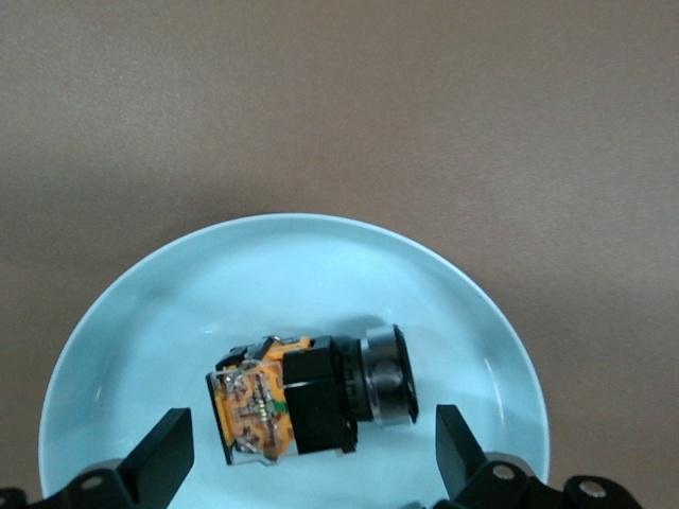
Compared with the jaws, the blue plate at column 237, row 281 is off to the left.
The up/down move of the end effector in its own frame that lines it up with the blue plate is 0.054m up.
